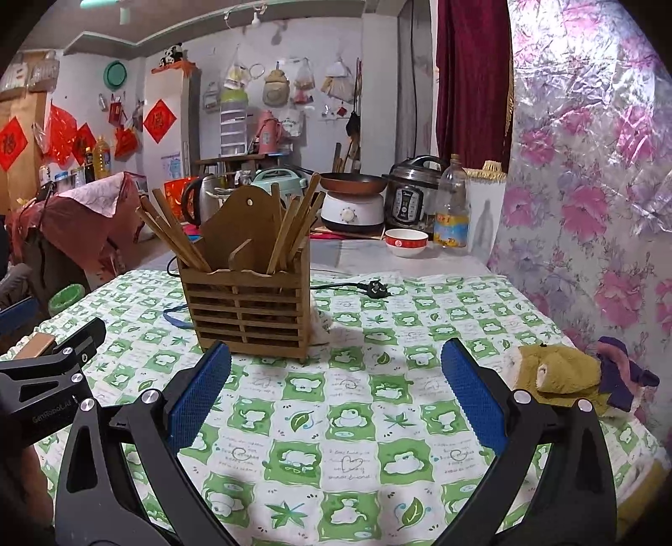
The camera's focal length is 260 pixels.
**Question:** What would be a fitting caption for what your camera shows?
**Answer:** A gripper reaching over a patterned tablecloth in a lived-in home kitchen.

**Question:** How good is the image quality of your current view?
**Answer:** The view is bright and mostly clear, with dark, rounded corners from the wide-angle lens.

**Question:** Between the surface at column 301, row 113 and the plug @ column 376, row 289, which is further from where the shot was taken?
**Answer:** The surface at column 301, row 113.

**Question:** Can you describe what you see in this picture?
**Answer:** My open gripper is over a table with a green and white patterned cloth, where a slatted wooden holder full of wooden utensils stands in front of a cluttered kitchen area with cookers, a bottle and red wall decorations.

**Question:** Let me know whether the surface at column 247, row 234 is farther from the camera than 20 in. Answer yes or no.
**Answer:** No.

**Question:** What's the distance to the surface at column 308, row 402 from the camera position? I need it in inches.
**Answer:** 9.0 in.

**Question:** Check: the surface at column 382, row 60 nearer than 30 in to camera? Answer yes or no.
**Answer:** No.

